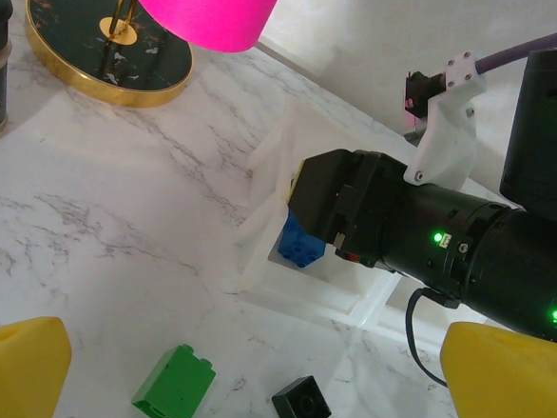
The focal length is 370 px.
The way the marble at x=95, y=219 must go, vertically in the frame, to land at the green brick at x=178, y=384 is down.
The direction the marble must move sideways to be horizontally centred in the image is right.
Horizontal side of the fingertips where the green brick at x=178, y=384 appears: left
